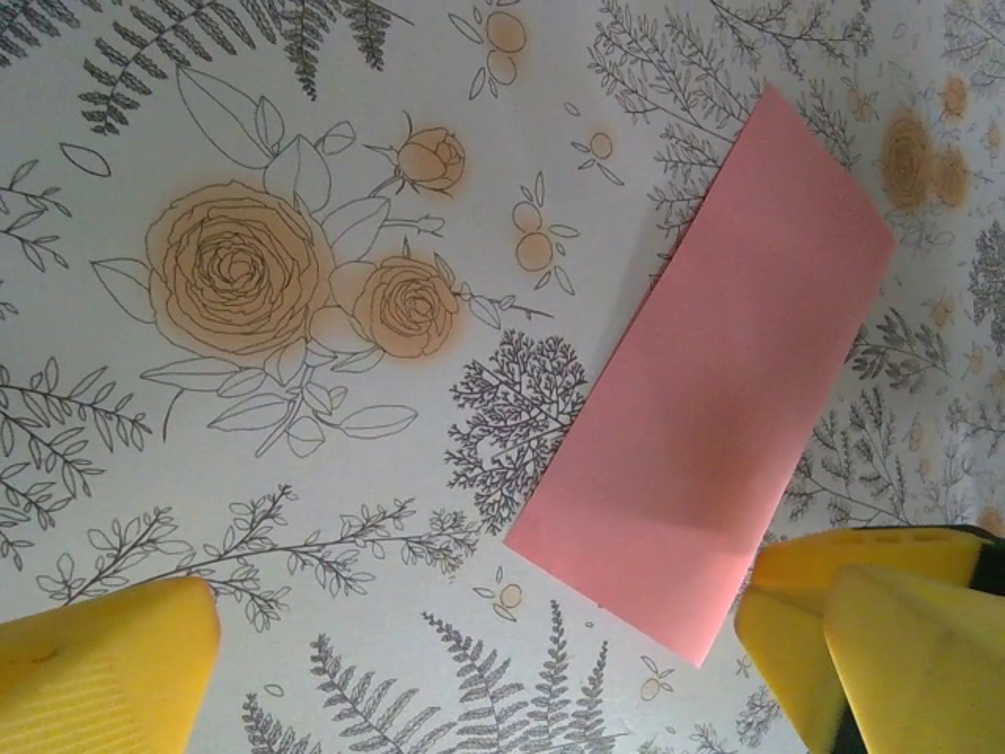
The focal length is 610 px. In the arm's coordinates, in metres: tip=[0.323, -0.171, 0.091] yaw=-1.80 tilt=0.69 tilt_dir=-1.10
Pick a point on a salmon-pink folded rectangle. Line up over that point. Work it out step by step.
Salmon-pink folded rectangle: at (715, 409)
Spot straight below the gripper: (361, 507)
Gap right in the image ≈ 0.132 m
Gap up in the image ≈ 0.017 m
Image right, in the arm's axes = (cos(yaw), sin(yaw)) = (cos(-1.80), sin(-1.80)) = (-0.227, -0.974)
Image up, in the arm's axes = (-sin(yaw), cos(yaw)) = (0.974, -0.227)
Move = gap right × image right + gap up × image up = 0.132 × (-0.227, -0.974) + 0.017 × (0.974, -0.227) = (-0.013, -0.132) m
New position = tip + move = (0.323, -0.171) + (-0.013, -0.132) = (0.310, -0.303) m
Distance to move = √((-0.013)² + (-0.132)²) = 0.133 m
Lined up before moving (within 0.02 m)? 0.133 ≥ 0.02, so no
